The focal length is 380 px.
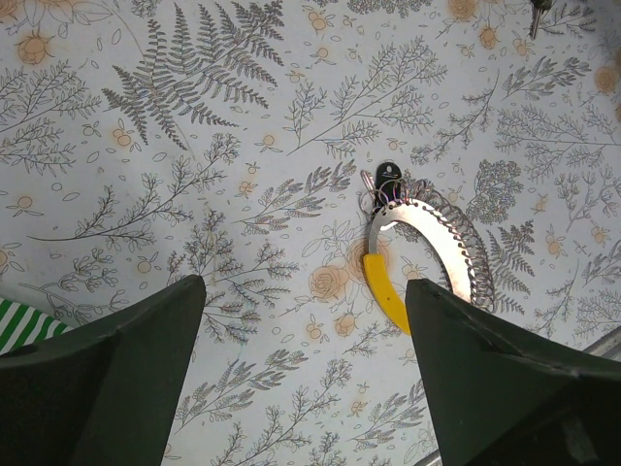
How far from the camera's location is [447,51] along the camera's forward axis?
1.113ft

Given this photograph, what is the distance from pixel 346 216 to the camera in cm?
31.3

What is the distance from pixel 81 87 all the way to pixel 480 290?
362 mm

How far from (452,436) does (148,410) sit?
8.3cm

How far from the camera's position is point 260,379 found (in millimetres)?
294

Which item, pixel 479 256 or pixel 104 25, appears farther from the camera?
pixel 479 256

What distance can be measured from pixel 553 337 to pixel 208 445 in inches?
12.98

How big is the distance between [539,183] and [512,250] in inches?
2.85

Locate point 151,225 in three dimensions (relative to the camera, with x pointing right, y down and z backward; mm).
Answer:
(-118, -9, -277)

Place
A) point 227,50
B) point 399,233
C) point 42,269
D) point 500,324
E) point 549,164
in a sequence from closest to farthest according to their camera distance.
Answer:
point 500,324
point 42,269
point 227,50
point 399,233
point 549,164

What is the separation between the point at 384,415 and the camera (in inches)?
12.57

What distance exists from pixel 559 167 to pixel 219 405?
38.0cm

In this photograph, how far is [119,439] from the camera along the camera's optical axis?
0.085m

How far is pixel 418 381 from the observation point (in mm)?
327

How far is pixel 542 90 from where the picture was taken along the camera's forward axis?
14.34 inches

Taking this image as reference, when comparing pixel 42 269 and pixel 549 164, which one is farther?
pixel 549 164

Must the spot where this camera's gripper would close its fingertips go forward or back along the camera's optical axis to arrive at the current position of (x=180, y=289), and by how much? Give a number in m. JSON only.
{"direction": "back", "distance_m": 0.027}

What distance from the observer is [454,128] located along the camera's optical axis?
13.37 inches

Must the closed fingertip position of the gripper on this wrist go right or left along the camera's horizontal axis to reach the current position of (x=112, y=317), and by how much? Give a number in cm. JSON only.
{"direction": "left", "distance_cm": 4.9}

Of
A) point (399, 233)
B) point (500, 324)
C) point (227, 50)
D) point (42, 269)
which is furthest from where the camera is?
point (399, 233)

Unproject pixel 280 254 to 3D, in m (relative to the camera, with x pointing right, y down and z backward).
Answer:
(-0.025, 0.013, -0.300)

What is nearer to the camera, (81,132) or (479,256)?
(81,132)

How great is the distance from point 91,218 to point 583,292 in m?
0.447

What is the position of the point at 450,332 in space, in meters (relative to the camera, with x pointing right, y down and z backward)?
(0.039, 0.027, -0.106)

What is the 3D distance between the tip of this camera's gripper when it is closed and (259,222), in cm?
15.5

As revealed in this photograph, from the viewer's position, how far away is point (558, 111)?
368 mm

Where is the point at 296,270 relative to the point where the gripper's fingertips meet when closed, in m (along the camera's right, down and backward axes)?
(-0.009, 0.007, -0.153)
